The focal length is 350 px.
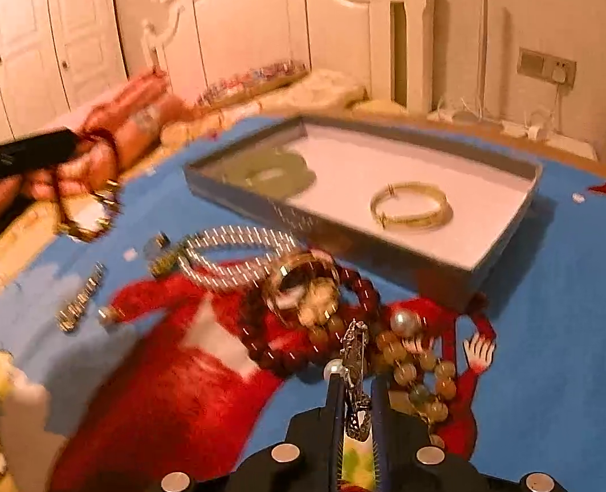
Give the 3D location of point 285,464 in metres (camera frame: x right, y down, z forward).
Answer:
(-0.005, 0.048, 0.068)

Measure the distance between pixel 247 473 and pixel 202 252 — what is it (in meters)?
0.21

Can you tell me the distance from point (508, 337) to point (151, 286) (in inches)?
9.32

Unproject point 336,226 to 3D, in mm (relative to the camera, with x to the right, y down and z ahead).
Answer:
(20, -12, 211)

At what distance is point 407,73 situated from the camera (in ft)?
3.26

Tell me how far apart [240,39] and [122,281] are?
4.545 ft

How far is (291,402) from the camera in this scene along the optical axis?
0.15 meters

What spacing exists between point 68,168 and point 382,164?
105.4 centimetres

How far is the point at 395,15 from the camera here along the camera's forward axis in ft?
2.99

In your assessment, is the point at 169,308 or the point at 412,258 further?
the point at 169,308

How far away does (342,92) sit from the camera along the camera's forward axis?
1034mm

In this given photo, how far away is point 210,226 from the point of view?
293 mm

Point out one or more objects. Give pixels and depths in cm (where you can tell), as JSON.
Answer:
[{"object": "silver chain necklace", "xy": [235, 255]}, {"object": "small gold-trimmed ornament", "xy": [89, 215], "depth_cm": 36.8}, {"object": "pearl", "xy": [403, 322], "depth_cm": 16.7}]

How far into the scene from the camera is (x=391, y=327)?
17.2 centimetres

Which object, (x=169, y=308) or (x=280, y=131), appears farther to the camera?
(x=280, y=131)

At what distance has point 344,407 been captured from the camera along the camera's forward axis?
95 mm

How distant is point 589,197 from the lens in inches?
10.01

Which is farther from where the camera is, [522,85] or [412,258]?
[522,85]
